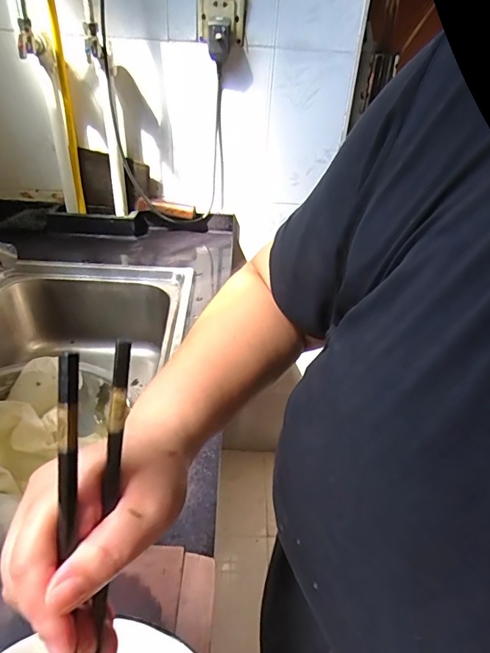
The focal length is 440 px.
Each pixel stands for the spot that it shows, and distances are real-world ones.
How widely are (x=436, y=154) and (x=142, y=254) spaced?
30.62 inches

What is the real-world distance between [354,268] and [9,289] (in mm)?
749

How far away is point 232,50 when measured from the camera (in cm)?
81.3

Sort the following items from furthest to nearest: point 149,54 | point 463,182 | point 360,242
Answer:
point 149,54 → point 360,242 → point 463,182

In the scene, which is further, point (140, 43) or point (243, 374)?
point (140, 43)

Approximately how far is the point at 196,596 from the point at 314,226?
0.313m

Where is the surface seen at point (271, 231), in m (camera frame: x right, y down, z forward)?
(0.059, -0.215, 1.002)

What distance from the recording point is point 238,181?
0.992 m

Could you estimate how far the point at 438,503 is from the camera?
0.170 m

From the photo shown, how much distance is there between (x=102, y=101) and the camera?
2.867 ft

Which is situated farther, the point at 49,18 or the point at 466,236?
the point at 49,18

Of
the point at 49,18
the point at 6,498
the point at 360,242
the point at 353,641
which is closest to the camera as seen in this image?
the point at 353,641

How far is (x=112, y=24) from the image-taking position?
0.766 metres

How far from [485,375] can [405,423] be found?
38mm

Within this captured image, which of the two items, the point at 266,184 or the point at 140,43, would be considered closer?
the point at 140,43

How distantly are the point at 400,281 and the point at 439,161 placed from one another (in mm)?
61

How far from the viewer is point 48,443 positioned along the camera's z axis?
63.6 cm

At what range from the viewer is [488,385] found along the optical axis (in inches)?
6.63

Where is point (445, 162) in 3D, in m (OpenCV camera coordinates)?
(0.096, -0.078, 0.212)

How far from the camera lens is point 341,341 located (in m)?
0.239

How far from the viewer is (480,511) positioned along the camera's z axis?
160mm

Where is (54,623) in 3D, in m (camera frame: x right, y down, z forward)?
(-0.075, 0.117, 0.176)

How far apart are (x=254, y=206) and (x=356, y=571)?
898mm
